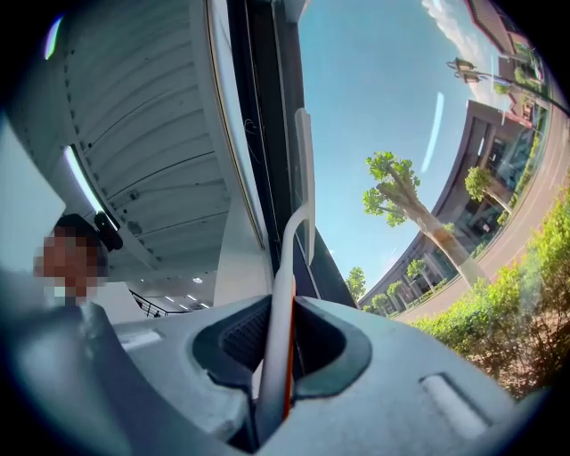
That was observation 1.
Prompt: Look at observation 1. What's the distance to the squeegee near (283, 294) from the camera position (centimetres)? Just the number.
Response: 9.6

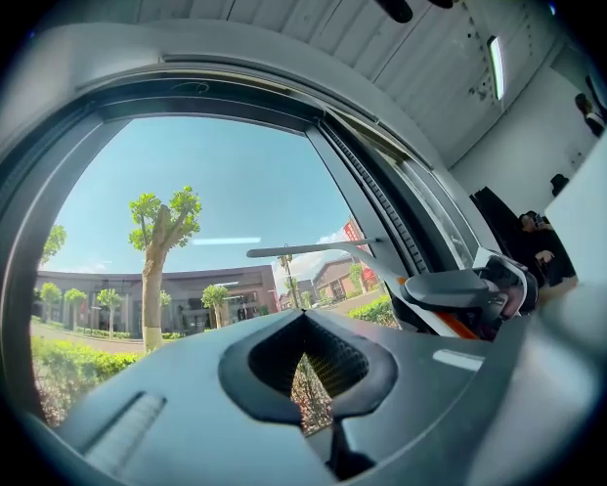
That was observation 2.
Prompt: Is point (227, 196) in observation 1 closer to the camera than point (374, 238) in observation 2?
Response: No.

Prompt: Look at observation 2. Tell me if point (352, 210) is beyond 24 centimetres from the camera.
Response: Yes.

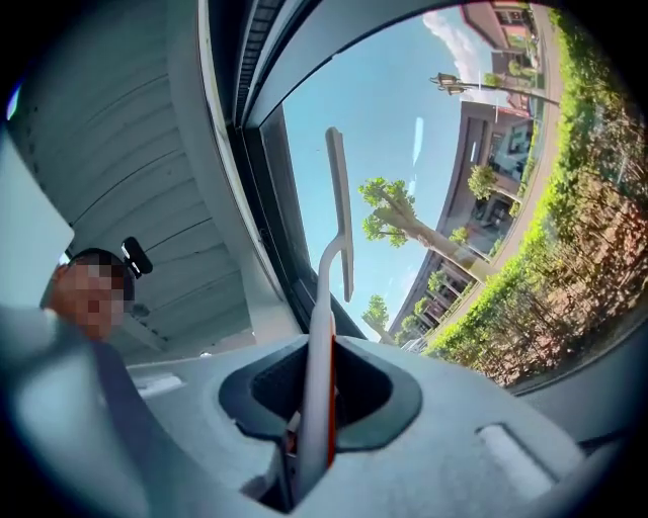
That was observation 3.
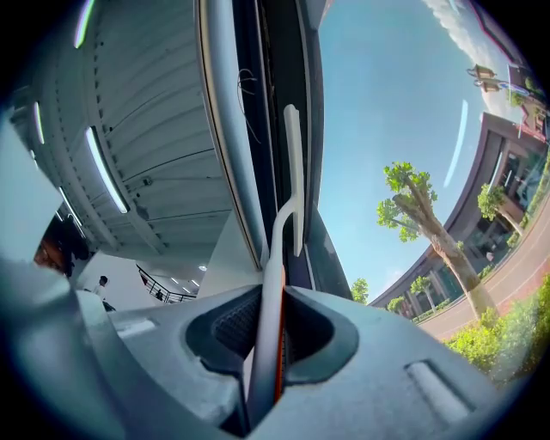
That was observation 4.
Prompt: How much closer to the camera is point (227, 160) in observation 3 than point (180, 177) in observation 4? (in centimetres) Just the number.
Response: 79.8

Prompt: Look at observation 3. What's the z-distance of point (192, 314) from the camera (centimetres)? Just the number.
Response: 158.6

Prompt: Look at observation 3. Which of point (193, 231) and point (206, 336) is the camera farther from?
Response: point (206, 336)

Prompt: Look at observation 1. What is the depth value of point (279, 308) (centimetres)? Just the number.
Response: 8.9

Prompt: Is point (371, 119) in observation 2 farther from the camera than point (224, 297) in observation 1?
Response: Yes.

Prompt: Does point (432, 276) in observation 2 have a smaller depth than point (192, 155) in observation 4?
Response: Yes.

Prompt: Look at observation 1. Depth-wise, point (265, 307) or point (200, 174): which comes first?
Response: point (265, 307)

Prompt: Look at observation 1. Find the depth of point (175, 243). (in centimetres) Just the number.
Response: 163.0

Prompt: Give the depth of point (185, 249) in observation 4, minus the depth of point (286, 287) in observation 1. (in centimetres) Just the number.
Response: 181.1

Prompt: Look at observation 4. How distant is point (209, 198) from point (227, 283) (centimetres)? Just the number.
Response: 124.8

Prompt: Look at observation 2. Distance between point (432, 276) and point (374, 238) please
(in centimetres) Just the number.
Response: 18.6

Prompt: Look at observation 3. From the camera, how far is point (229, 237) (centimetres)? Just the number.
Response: 127.3

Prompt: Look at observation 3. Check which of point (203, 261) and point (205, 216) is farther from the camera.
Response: point (203, 261)

